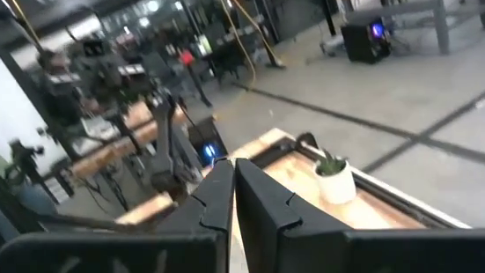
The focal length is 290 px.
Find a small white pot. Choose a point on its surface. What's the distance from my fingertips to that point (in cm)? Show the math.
Where the fingertips would meet: pixel (239, 172), depth: about 10.9 cm
Small white pot: pixel (337, 187), depth: about 59.6 cm
Ahead = object depth - fingertip depth = 59.6 - 10.9 = 48.7 cm
Right of the fingertips: about 25.3 cm
Down from the fingertips: about 11.3 cm
Total distance = sqrt(ahead^2 + right^2 + down^2) = sqrt(48.7^2 + 25.3^2 + 11.3^2) = 56.0 cm
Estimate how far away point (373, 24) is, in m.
3.183
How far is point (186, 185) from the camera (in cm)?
82.6
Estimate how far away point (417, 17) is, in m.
3.191
